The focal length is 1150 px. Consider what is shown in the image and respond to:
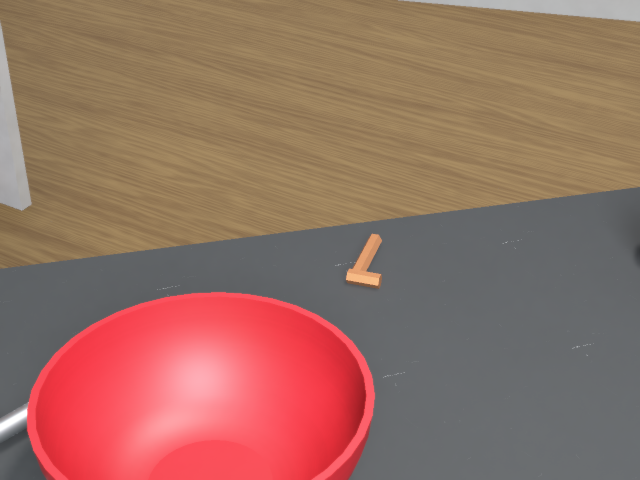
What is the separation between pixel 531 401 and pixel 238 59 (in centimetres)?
333.1

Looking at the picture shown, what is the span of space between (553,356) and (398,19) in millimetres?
3592

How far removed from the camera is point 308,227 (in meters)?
2.880

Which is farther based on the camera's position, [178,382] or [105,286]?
[105,286]

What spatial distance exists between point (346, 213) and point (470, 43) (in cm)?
115.7

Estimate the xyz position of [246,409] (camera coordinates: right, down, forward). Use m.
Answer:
(-0.030, 0.070, 0.475)

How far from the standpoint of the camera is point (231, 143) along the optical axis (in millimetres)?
3255

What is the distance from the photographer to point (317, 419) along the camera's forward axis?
458 mm

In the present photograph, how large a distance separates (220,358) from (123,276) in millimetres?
113

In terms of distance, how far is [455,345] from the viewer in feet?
1.719

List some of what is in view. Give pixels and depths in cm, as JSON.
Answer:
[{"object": "hex key", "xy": [363, 264], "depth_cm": 56.8}]

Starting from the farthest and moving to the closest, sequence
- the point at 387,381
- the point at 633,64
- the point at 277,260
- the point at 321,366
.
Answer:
the point at 633,64
the point at 277,260
the point at 387,381
the point at 321,366

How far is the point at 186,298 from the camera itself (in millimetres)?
471

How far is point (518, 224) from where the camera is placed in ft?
2.001

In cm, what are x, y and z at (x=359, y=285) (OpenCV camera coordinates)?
(1.9, 2.2, 56.4)

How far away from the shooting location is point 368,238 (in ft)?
1.946

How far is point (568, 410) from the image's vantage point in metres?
0.486

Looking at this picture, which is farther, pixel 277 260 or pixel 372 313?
pixel 277 260
